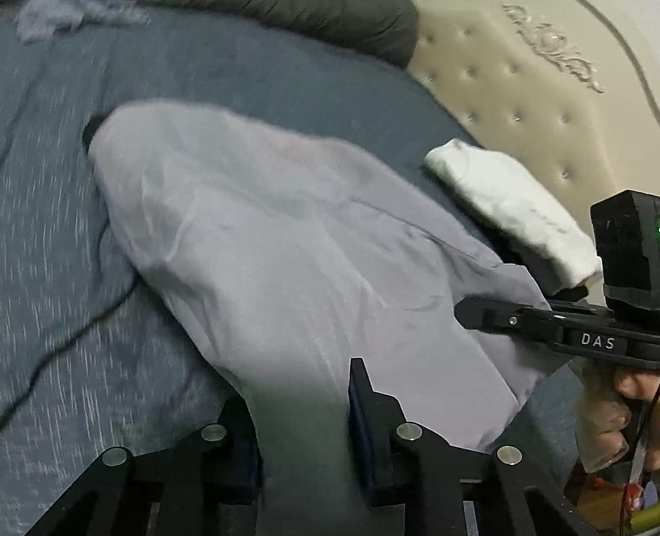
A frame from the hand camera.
- How far from the camera would you say the surface at x=359, y=425 is?
A. 4 cm
B. 8 cm
- B.
- camera to the surface at x=216, y=99 distance pls
A. 24 cm
B. 9 cm
C. 39 cm
D. 15 cm
- C.
- Given the surface at x=472, y=469 and the surface at x=488, y=145, return the one farther from the camera.
A. the surface at x=472, y=469
B. the surface at x=488, y=145
- B.
- Between the surface at x=216, y=99 and the surface at x=46, y=217, how far is it?
A. 19 cm
B. 42 cm
C. 63 cm
D. 28 cm
- D.
- depth from camera for the surface at x=522, y=70
A. 65 cm
B. 39 cm
- A.
- How far away from the viewer does the surface at x=46, y=217 sit?
A. 19 cm
B. 39 cm
C. 9 cm
- A.
- Next, the distance between the surface at x=472, y=469 and the surface at x=359, y=425.
A. 2 cm
B. 3 cm
- B.
